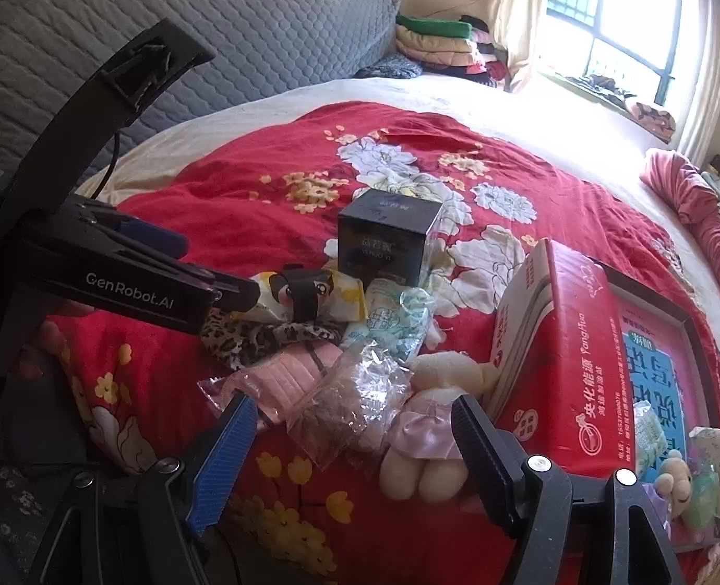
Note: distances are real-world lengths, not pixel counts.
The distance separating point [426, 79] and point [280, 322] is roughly 147.5 centimetres.
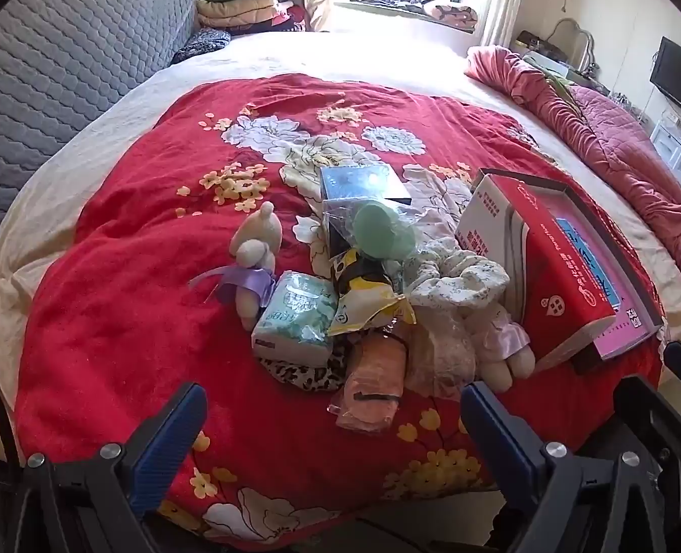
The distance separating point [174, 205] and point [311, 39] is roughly 133.0 centimetres.
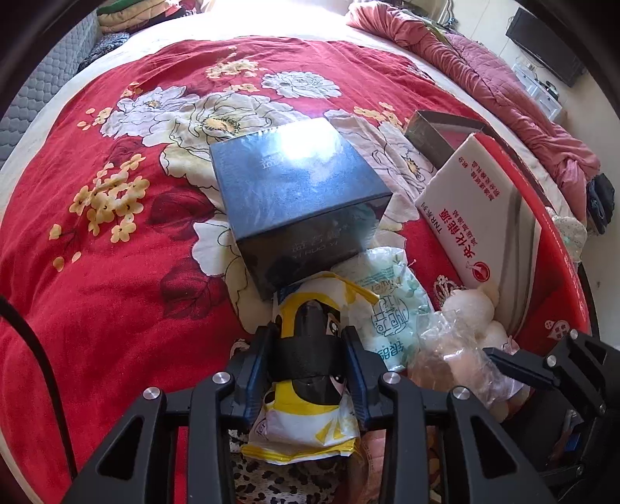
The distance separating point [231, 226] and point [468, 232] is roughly 15.7 centimetres.
